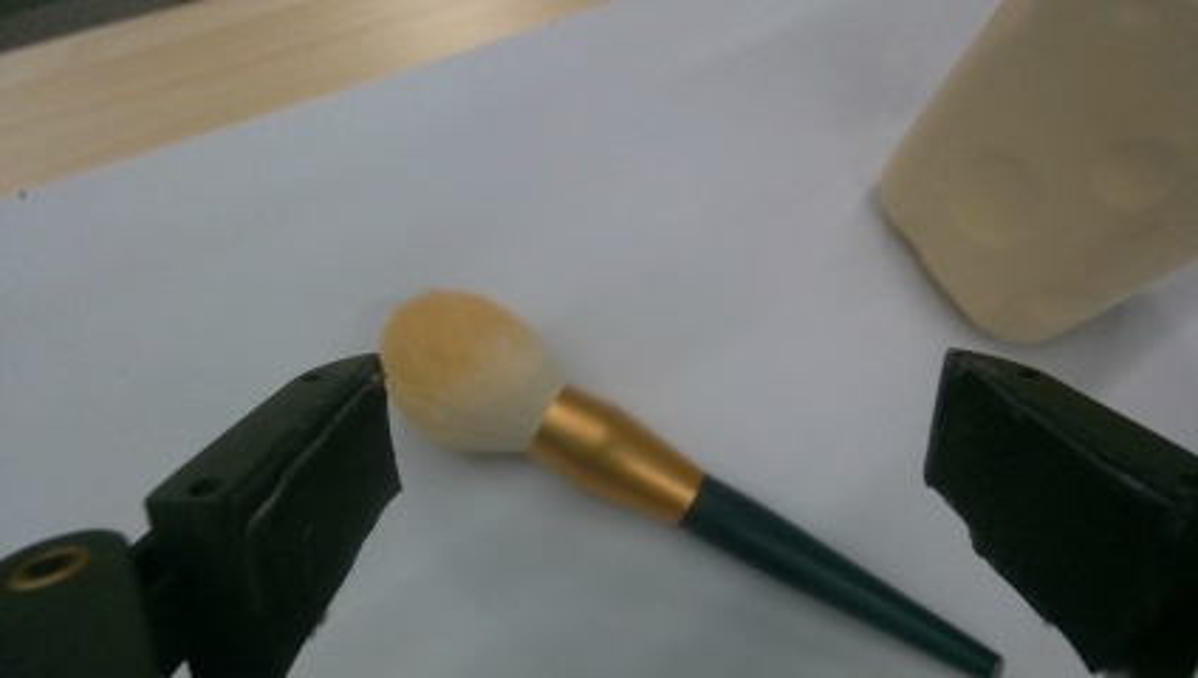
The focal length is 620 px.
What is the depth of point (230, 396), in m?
0.184
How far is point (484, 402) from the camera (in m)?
0.159
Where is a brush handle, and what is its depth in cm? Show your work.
Location: (730, 521)
Opposite edges: (835, 606), (857, 566)
Size in the image = sqrt((857 - 835)^2 + (606 - 566)^2) = 46 px
True size: about 1.2 cm
Distance from the camera = focal length * true size / size in the image = 620 * 1.2 / 46 = 16.2 cm
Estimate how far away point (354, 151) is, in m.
0.224
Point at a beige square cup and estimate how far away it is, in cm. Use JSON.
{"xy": [1041, 173], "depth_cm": 16.2}
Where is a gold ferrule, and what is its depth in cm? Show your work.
Location: (591, 444)
Opposite edges: (543, 420), (692, 494)
Size in the image = sqrt((692 - 543)^2 + (494 - 420)^2) = 166 px
True size: about 4.5 cm
Distance from the camera = focal length * true size / size in the image = 620 * 4.5 / 166 = 16.8 cm
